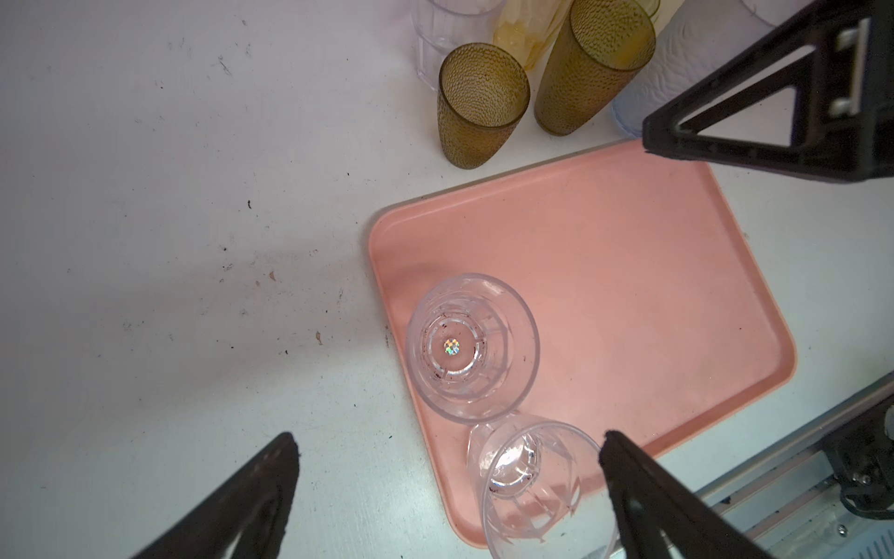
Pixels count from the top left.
Should the arm shift up or down, in the image from its camera, to be aimed at the dimpled olive-brown tumbler located at column 482, row 80?
Answer: up
Would a 30 cm advance of the TCP along its approach vector fall short of the salmon-pink tray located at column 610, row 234? (Y/N)
Answer: N
Depth estimate for the dimpled olive-brown tumbler located at column 482, row 80, please.
Answer: 25.9 cm
